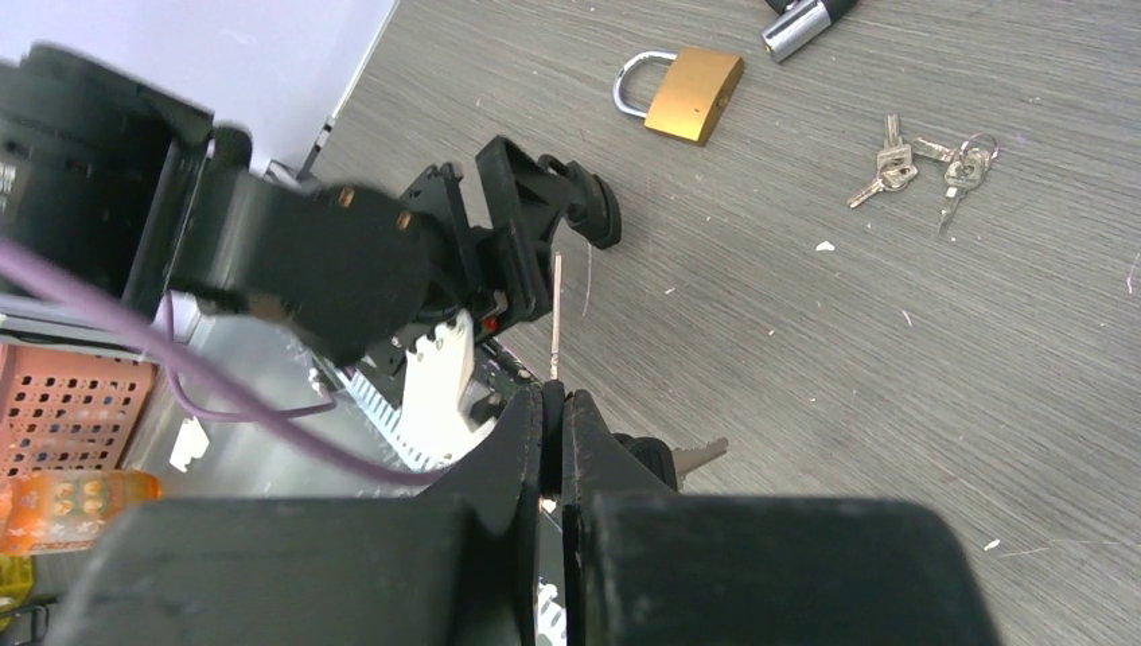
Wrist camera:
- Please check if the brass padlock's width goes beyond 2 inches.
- Yes.
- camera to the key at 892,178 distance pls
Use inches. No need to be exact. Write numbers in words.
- Fourteen inches.
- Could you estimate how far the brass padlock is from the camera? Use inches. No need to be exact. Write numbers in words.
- Sixteen inches.
